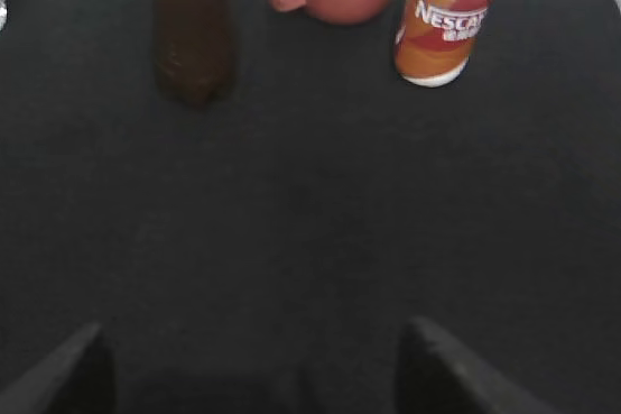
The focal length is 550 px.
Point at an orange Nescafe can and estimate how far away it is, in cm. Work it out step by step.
Position in the image: (438, 43)
Edge pixels: (395, 43), (473, 43)
Apparent size = 473 - 395 = 78 px
Physical size ≈ 5.4 cm
Distance = focal length * physical size / apparent size = 550 * 5.4 / 78 = 38.1 cm
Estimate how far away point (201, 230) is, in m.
0.335
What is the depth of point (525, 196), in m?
0.353
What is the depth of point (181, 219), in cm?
33.9
